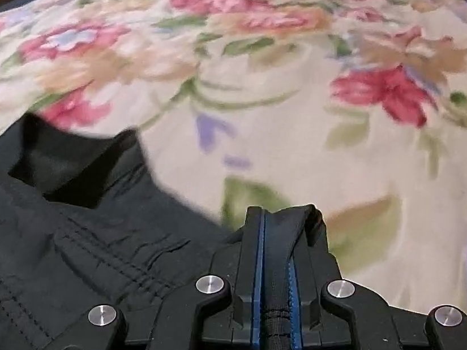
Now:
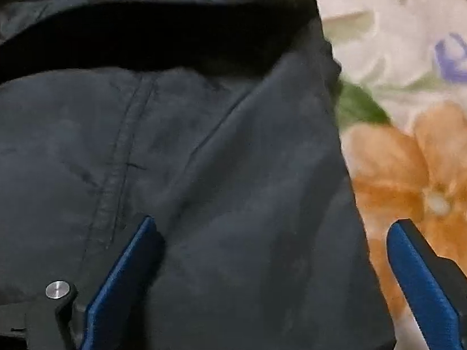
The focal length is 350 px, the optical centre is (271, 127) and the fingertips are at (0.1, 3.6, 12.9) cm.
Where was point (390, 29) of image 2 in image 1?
[419, 231]
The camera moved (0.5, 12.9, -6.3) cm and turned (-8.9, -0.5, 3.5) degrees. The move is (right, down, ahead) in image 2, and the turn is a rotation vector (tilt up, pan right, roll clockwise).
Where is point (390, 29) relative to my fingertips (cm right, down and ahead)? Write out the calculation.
Match in image 1: (419, 231)
Lens distortion: too large to triangulate
Estimated depth ≈ 32.4 cm
Right of the camera ≈ 11.9 cm
Down from the camera ≈ -9.8 cm
From the fingertips = (right, down, depth) - fingertips = (11.9, -9.8, 32.4) - (0.1, 3.6, 12.9) = (11.8, -13.4, 19.5) cm
Between the fingers? no
